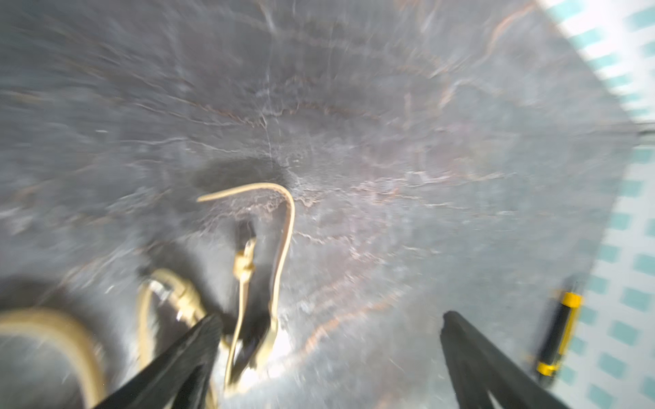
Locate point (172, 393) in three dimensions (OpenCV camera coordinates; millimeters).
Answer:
(-49, 56, 70)

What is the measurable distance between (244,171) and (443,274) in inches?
7.88

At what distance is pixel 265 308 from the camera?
5.81 inches

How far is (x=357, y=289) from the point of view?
177mm

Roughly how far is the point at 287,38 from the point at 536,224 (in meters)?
0.337

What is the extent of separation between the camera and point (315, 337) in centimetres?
16.9

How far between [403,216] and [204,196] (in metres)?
0.142

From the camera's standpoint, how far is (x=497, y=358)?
68mm

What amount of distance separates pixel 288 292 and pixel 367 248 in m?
0.065

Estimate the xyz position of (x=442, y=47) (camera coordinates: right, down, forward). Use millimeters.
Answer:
(84, -106, 172)

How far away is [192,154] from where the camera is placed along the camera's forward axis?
0.116 metres

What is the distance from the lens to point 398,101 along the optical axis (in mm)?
163

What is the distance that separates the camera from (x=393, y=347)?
0.208 meters

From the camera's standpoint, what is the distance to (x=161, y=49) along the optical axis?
0.104m

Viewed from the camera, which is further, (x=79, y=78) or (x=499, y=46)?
(x=499, y=46)

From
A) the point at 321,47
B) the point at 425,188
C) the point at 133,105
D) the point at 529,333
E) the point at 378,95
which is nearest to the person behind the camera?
the point at 133,105

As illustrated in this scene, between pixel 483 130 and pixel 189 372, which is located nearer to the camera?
pixel 189 372

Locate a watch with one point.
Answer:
(291, 220)
